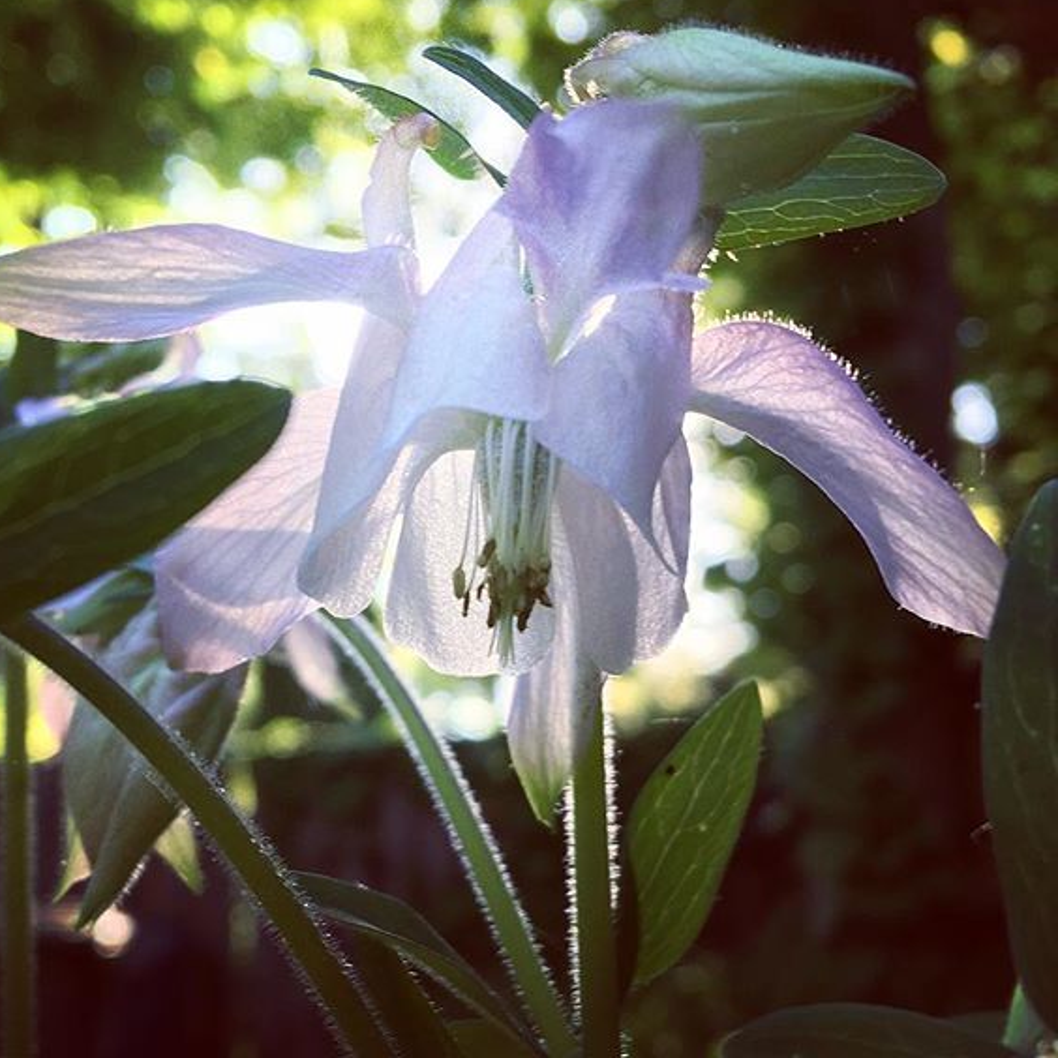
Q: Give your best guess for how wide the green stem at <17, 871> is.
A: 0.2 cm
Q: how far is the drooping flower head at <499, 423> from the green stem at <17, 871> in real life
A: 5.5 cm
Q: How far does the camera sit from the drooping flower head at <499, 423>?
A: 12.9 cm
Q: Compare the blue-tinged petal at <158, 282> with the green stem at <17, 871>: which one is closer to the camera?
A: The blue-tinged petal
